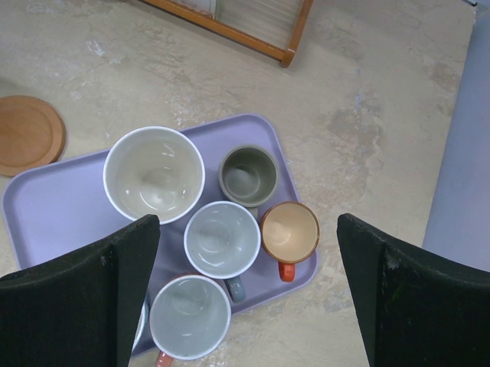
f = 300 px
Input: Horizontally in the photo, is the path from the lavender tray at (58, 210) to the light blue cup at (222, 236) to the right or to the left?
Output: right
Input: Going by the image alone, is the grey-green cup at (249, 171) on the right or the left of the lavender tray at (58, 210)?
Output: right
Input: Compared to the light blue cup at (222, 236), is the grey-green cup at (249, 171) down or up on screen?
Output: up
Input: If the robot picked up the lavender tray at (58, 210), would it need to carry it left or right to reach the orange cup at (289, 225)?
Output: right
